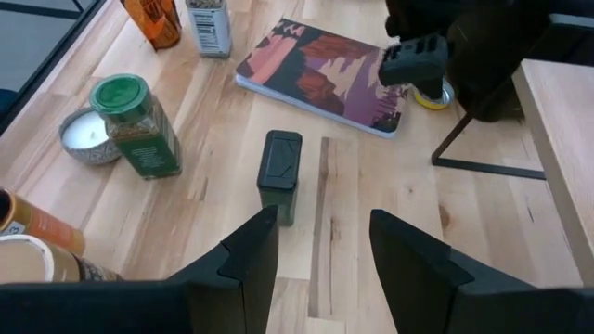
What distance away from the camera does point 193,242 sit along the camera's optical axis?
290mm

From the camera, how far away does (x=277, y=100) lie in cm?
38.9

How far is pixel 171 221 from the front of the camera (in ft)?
0.984

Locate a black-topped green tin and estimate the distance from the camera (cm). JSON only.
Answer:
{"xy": [281, 176], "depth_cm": 23.8}

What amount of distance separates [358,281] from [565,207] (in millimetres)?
169

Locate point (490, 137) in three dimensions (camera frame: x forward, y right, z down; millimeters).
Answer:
(375, 241, -39)

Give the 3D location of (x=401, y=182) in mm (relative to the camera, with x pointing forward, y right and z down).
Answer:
(336, 115, 15)

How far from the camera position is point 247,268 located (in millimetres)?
62

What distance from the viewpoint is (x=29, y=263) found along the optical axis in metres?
0.169

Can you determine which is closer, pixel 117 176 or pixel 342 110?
pixel 117 176

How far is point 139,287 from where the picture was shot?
1.37 inches

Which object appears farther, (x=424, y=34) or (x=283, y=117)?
(x=283, y=117)

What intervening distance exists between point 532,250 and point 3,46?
217.5cm

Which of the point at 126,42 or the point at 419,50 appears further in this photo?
the point at 126,42

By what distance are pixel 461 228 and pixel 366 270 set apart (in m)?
0.114

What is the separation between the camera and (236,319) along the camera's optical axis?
54 millimetres

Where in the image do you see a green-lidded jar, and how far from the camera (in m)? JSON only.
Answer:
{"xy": [135, 125], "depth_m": 0.251}

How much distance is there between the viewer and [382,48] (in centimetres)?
45.2

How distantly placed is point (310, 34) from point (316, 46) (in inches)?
1.17
